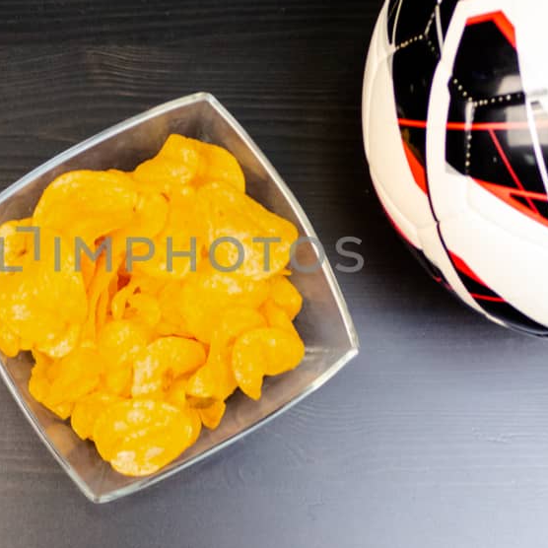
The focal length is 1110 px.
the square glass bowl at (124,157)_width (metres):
0.18
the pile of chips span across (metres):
0.14
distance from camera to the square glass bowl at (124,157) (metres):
0.57
